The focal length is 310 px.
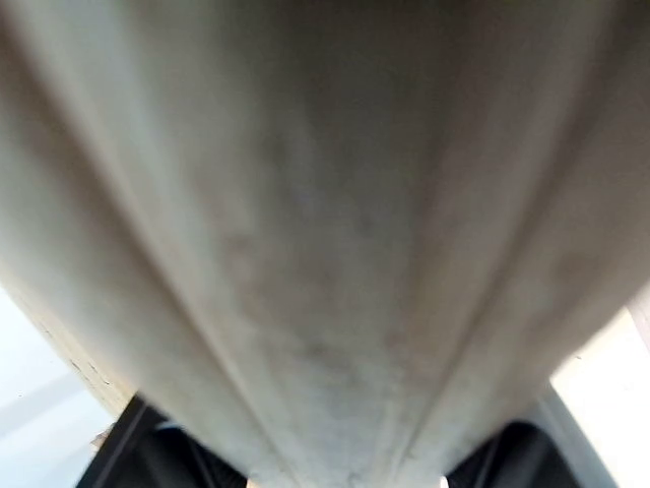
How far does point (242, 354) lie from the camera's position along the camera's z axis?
72 millimetres

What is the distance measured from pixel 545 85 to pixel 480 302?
0.05 meters

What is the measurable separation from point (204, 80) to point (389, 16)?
39 mm

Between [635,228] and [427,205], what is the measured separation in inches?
1.28

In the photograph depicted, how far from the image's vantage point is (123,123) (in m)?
0.04

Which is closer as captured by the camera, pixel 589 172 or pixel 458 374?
pixel 589 172

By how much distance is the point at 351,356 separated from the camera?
0.07m

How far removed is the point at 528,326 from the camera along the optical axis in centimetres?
7.4

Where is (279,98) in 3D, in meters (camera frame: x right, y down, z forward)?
(-0.006, -0.018, 0.033)

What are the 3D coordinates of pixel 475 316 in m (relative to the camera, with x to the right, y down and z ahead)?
(0.032, 0.012, 0.072)

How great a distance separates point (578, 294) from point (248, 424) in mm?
77

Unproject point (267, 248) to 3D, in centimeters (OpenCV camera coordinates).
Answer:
(-0.9, -0.2, 3.8)

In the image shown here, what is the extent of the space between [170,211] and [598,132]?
0.06 metres

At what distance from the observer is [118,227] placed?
0.04m

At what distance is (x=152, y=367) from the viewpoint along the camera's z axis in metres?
0.07

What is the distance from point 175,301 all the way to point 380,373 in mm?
49

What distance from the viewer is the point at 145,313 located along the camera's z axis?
6.8 cm

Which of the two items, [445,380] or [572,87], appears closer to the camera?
[572,87]

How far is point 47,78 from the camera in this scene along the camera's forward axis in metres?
0.04

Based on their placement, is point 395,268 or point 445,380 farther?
point 445,380

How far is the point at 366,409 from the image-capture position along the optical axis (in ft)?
0.24
